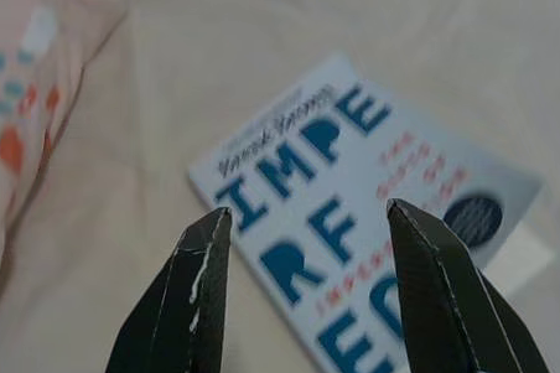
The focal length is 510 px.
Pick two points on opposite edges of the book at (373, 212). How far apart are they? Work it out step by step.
Physical size ≈ 14.0 cm
Edges: (268, 297), (465, 139)
Apparent size = √((465 - 268)² + (297 - 139)²) = 253 px
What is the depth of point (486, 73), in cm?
38.9
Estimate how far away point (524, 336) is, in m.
0.072
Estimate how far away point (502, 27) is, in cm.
42.2
